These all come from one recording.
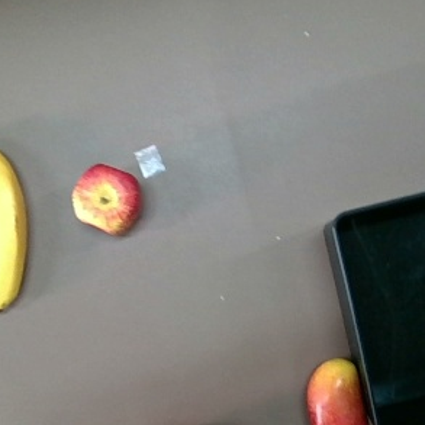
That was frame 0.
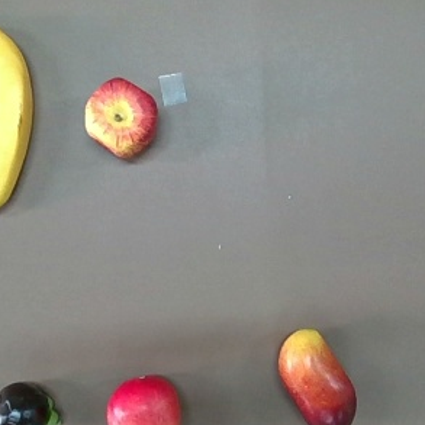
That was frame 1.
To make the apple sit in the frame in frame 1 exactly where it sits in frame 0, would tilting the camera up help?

Yes

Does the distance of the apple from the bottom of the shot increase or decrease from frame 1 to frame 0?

Decrease

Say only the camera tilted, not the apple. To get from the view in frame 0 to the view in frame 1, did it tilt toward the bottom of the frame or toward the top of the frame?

Toward the bottom of the frame

